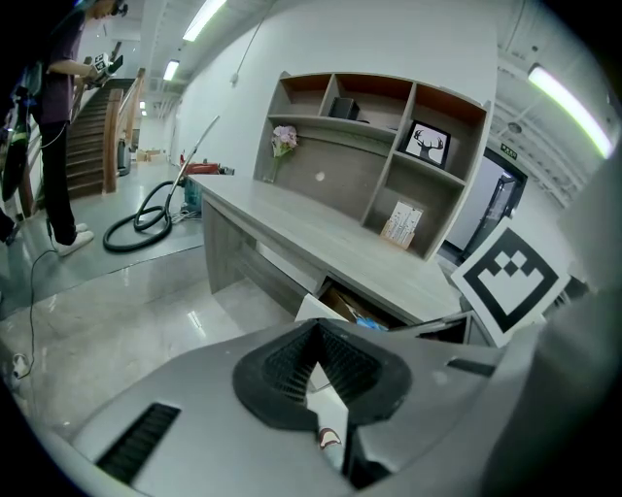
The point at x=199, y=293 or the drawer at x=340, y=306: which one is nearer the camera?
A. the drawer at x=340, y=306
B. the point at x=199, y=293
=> A. the drawer at x=340, y=306
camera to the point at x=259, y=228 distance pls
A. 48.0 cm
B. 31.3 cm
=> B. 31.3 cm
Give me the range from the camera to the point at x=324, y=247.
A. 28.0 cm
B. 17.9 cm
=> A. 28.0 cm
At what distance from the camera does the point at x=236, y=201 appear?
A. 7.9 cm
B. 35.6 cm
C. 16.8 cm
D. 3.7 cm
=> B. 35.6 cm
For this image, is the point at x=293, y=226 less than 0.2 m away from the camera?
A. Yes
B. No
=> B. No
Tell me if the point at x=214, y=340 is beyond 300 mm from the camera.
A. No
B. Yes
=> B. Yes
